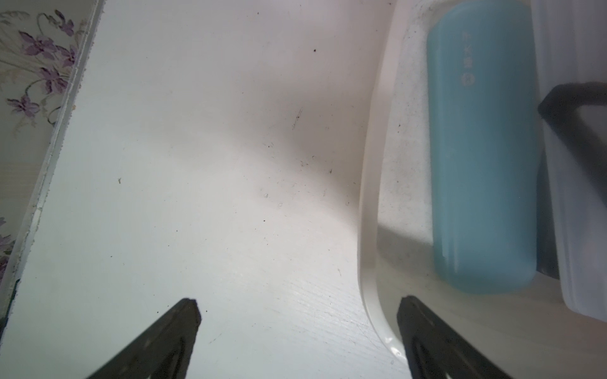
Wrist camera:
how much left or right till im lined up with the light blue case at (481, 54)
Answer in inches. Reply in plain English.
For the light blue case: 5.6 in to the right.

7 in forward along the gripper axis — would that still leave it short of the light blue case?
no

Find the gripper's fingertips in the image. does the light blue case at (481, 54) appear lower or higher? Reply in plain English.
In the image, the light blue case at (481, 54) appears higher than the gripper's fingertips.

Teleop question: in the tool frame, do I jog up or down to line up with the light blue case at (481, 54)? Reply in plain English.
To aim directly at the light blue case at (481, 54), the end effector must shift, in its own frame, up.

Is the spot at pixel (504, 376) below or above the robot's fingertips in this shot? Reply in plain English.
The spot at pixel (504, 376) appears below the robot's fingertips in the shot.

